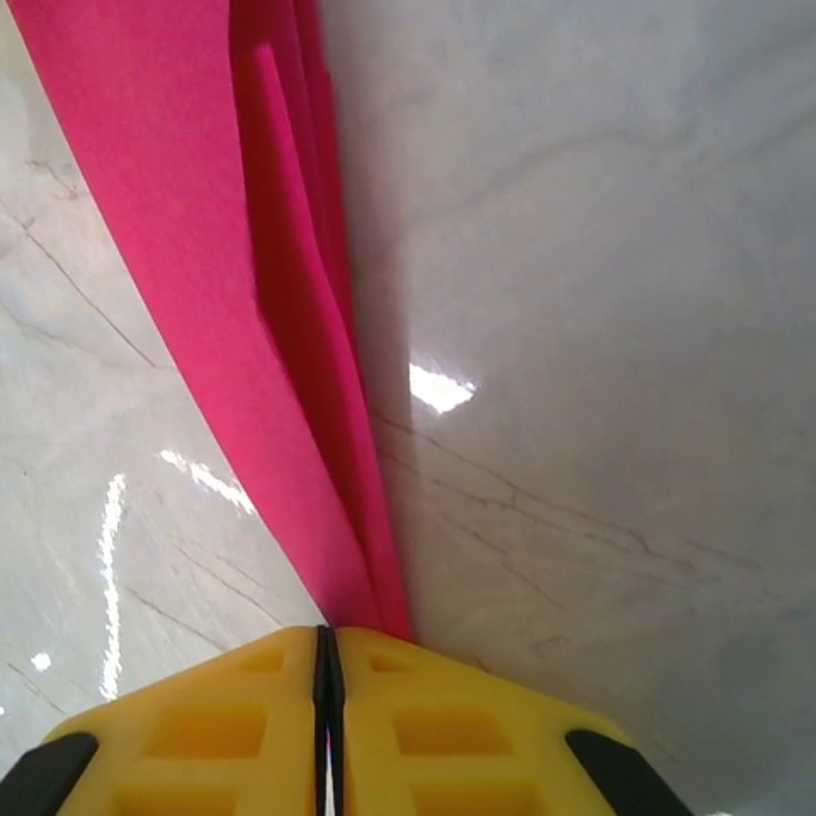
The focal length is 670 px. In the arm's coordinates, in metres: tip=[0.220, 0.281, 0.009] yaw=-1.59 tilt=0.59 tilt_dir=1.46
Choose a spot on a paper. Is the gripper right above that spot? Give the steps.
Paper: pixel (194, 106)
Going straight down, the gripper lands at: (339, 652)
Error right in the image ≈ -0.013 m
Error up in the image ≈ 0.071 m
Image right, in the arm's axes = (cos(yaw), sin(yaw)) = (cos(-1.59), sin(-1.59)) = (-0.019, -1.000)
Image up, in the arm's axes = (-sin(yaw), cos(yaw)) = (1.000, -0.019)
Move = error right · image right + error up · image up = -0.013 · (-0.019, -1.000) + 0.071 · (1.000, -0.019) = (0.071, 0.012) m
New position = tip + move = (0.220, 0.281) + (0.071, 0.012) = (0.291, 0.293) m
Distance to move = √(0.071² + 0.012²) = 0.072 m
Lined up (within 0.02 m)? 0.072 ≥ 0.02, so no
